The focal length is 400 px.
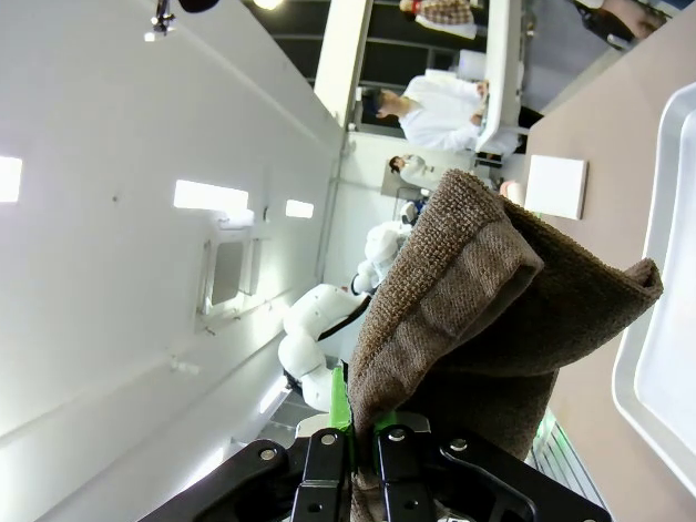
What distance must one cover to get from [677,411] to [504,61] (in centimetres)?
172.3

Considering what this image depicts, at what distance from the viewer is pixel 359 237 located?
222.21 inches

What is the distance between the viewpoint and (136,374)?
2.22 metres

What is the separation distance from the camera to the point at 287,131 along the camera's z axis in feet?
12.47

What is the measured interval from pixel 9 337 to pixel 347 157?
488.9cm

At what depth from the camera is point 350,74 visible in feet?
17.19

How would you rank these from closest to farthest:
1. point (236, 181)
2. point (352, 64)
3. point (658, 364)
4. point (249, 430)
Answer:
point (658, 364)
point (236, 181)
point (249, 430)
point (352, 64)

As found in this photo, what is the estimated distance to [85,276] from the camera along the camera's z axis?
5.728ft

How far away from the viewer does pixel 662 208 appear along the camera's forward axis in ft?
1.15

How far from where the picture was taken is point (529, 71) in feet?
12.09

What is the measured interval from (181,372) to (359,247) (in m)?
3.41

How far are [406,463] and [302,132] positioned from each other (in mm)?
4323

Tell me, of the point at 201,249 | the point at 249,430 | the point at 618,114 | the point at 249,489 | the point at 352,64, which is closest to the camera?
the point at 249,489

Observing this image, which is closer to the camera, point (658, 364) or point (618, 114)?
point (658, 364)

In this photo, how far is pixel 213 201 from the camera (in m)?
2.81

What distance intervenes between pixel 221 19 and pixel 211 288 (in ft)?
6.44

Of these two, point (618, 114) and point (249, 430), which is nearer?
point (618, 114)

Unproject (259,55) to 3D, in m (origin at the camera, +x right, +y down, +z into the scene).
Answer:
(-0.711, -1.666, 2.954)

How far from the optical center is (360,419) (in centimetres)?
11.0

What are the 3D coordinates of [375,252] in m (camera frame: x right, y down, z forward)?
(0.080, -0.026, 1.189)

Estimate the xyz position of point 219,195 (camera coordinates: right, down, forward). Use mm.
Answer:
(-947, -487, 2882)

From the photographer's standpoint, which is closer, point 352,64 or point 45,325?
point 45,325

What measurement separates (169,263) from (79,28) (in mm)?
1542
